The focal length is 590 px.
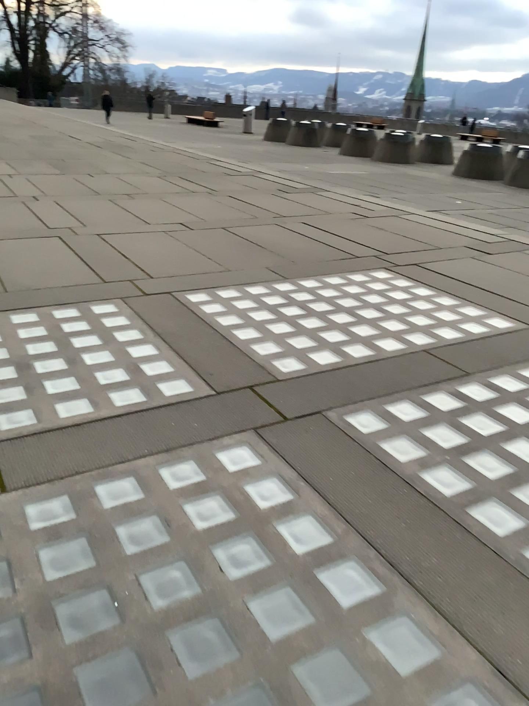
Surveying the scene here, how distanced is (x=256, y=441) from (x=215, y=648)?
3.73ft

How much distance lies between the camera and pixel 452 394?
3344 millimetres

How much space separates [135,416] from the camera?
2.91 metres

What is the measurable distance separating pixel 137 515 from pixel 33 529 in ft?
1.22

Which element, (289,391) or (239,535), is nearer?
(239,535)

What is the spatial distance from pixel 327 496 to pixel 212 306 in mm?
2328

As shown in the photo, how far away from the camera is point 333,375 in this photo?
3.46 m

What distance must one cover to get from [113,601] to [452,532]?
1254mm

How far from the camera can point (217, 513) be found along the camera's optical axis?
2.28 m

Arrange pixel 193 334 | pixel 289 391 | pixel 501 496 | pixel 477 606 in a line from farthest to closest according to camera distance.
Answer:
1. pixel 193 334
2. pixel 289 391
3. pixel 501 496
4. pixel 477 606

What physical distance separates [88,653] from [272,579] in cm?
61

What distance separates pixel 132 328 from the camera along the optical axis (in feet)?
12.9

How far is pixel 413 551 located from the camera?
2125 millimetres

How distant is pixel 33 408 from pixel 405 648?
2.01 meters

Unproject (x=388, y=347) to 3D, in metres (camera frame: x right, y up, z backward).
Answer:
(0.83, -0.01, -3.89)

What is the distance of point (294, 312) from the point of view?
4.43 m

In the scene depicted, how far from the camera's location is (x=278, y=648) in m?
1.72

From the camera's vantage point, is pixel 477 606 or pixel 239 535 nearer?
pixel 477 606

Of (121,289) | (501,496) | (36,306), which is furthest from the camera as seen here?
(121,289)

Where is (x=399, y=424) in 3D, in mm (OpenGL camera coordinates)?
(691, -403, -2986)

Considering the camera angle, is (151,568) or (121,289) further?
(121,289)

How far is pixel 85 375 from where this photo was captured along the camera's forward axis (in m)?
3.28

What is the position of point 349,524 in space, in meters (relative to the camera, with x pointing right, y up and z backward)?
(0.33, -0.68, -2.25)
